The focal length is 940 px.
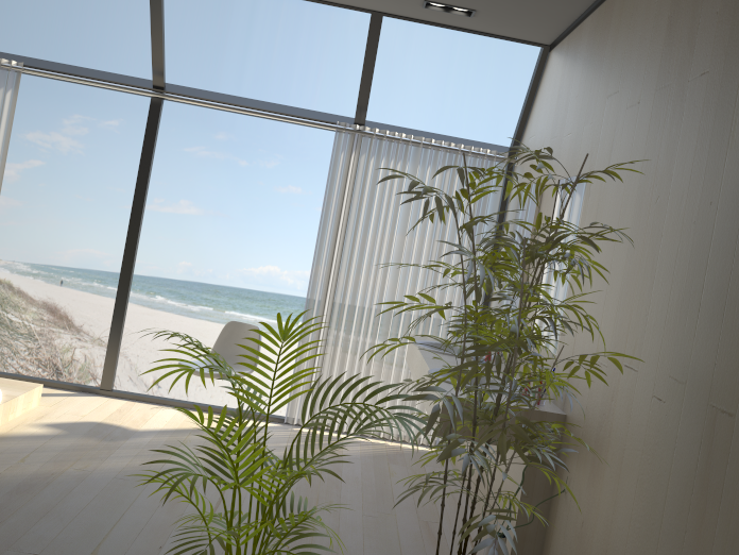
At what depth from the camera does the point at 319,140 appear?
16693 mm

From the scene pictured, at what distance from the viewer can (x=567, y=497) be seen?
147 inches

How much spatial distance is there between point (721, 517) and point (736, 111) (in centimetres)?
113

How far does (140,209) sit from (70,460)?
6.93 ft

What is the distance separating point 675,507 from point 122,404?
4.50m

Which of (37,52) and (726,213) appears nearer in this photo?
(726,213)

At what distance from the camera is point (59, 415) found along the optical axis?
5800 mm

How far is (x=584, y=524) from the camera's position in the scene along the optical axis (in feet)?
11.3

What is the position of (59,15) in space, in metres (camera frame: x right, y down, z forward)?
(-5.03, -4.27, 15.58)

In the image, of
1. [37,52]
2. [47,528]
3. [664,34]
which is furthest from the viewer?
[37,52]

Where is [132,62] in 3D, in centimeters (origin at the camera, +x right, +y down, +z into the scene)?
(-400, -364, 1612)

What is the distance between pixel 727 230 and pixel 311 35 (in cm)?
1479

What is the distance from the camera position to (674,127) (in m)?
3.15

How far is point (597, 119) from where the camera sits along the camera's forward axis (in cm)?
429

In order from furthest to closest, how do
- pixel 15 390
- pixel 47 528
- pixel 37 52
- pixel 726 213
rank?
pixel 37 52, pixel 15 390, pixel 47 528, pixel 726 213

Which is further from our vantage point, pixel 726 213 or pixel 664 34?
pixel 664 34

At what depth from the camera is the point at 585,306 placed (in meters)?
3.94

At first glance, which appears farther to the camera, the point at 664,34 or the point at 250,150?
the point at 250,150

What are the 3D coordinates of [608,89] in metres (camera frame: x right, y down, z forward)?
(1.08, -0.85, 4.16)

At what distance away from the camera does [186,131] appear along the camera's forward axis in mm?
16448

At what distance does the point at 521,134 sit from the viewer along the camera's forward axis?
6.34m

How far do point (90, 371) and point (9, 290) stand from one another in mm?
1899

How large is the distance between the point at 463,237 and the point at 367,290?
0.75m
